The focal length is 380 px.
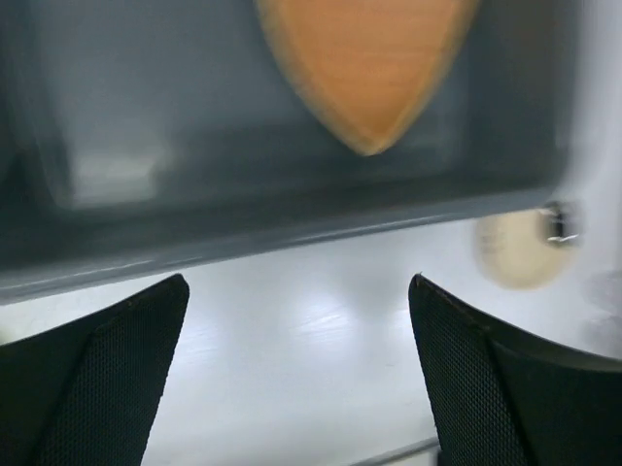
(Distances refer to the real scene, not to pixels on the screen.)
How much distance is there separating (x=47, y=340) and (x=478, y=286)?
0.53m

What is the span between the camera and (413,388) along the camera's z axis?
20.45 inches

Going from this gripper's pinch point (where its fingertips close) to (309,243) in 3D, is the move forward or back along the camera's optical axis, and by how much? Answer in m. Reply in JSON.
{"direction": "forward", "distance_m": 0.133}

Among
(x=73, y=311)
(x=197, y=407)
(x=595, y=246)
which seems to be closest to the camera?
(x=73, y=311)

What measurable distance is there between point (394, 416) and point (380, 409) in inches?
1.04

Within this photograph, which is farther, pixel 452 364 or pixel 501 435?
pixel 452 364

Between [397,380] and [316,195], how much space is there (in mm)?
284

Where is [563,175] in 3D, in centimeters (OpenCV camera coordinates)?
(23.2, -5.7, 34.8)

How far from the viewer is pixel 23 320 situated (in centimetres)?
36.0

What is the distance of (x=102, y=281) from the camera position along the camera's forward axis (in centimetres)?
24.2

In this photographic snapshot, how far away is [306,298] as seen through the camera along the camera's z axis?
44.7cm

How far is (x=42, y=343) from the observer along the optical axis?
81 millimetres

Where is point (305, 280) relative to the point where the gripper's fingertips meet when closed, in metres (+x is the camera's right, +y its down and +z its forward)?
(0.000, 0.034, 0.293)

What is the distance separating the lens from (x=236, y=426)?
44.7 cm

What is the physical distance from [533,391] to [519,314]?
570 mm

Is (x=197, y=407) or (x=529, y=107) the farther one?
(x=197, y=407)

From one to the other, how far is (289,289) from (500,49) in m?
0.33

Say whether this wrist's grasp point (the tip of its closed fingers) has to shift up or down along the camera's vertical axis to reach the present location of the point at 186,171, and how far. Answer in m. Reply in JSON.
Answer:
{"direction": "up", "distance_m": 0.082}

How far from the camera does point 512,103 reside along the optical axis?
0.37m

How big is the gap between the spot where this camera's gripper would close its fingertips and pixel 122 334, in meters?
0.07

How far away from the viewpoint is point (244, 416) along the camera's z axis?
44.8 centimetres

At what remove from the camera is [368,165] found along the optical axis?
43.5cm

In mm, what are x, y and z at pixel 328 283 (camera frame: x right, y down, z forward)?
(20, 56, 452)

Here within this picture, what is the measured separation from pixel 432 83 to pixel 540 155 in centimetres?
15.1

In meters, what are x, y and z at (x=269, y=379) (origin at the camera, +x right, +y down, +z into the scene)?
(-0.049, 0.168, 0.450)

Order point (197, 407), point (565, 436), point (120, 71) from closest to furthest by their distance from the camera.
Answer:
point (565, 436) → point (120, 71) → point (197, 407)

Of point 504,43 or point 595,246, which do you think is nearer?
point 504,43
